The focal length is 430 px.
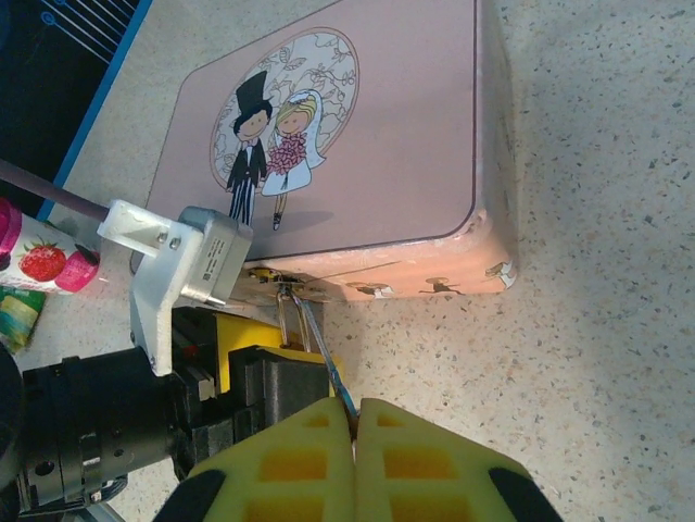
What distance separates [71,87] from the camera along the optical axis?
0.68 metres

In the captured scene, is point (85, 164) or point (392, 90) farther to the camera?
point (85, 164)

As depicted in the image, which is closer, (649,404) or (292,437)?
(292,437)

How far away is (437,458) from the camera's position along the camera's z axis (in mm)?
71

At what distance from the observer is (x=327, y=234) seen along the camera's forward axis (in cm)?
20.5

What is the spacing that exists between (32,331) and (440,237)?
557 millimetres

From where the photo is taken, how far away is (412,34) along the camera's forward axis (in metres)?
0.21

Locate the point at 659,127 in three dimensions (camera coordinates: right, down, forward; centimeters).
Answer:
(16.7, -7.4, 22.6)

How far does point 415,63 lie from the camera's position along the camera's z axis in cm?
20.8

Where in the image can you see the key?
(339, 385)

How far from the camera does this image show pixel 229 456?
6.8cm

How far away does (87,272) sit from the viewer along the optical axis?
0.47 m

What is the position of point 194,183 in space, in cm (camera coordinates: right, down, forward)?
(-10.2, -5.4, 28.1)

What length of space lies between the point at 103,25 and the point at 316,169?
70.6 cm

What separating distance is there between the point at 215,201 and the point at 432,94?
144 mm

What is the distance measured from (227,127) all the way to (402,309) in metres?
0.17

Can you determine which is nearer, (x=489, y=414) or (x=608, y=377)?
(x=608, y=377)

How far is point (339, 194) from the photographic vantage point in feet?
0.69
